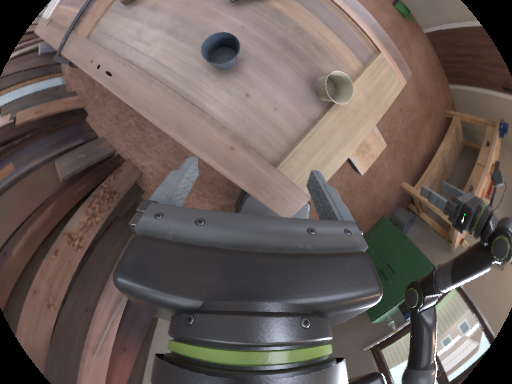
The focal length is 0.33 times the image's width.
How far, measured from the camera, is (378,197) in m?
1.426

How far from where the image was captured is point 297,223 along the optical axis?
3.04 inches

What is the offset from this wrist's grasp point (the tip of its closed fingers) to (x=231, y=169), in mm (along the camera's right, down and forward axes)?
(-69, -45, 322)

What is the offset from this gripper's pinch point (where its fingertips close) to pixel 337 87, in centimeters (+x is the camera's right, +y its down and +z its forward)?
(24.1, -28.7, 22.8)

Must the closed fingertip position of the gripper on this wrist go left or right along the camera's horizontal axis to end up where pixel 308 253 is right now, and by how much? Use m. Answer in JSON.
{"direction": "right", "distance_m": 0.023}

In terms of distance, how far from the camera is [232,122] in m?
0.439

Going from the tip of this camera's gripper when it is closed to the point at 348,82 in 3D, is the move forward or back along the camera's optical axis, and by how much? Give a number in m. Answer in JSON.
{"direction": "forward", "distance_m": 0.175}

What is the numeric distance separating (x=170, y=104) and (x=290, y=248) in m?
0.489

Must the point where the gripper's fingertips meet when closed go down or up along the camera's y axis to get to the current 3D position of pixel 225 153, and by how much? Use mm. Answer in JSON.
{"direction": "up", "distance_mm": 89}

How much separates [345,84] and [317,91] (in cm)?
8.6

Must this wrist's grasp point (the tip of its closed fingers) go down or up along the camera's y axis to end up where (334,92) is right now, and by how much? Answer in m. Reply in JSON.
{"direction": "up", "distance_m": 0.279}

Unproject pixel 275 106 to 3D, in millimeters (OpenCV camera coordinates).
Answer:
(54, -236, 425)

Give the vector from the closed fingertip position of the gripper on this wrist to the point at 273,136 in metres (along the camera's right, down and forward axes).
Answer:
(0.051, -0.138, 0.299)

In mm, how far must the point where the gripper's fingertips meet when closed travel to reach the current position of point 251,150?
318

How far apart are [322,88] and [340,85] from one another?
3.34 inches

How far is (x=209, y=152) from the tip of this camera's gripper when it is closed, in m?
0.336

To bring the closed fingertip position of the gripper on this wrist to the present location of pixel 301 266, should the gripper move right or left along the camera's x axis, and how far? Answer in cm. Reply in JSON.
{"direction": "right", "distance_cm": 1.9}

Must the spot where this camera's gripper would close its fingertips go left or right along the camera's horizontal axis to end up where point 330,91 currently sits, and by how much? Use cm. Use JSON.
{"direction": "right", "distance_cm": 22.3}

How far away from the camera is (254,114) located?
0.431m

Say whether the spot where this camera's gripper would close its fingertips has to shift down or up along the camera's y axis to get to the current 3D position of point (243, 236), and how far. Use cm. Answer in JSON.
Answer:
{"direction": "down", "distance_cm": 3.8}
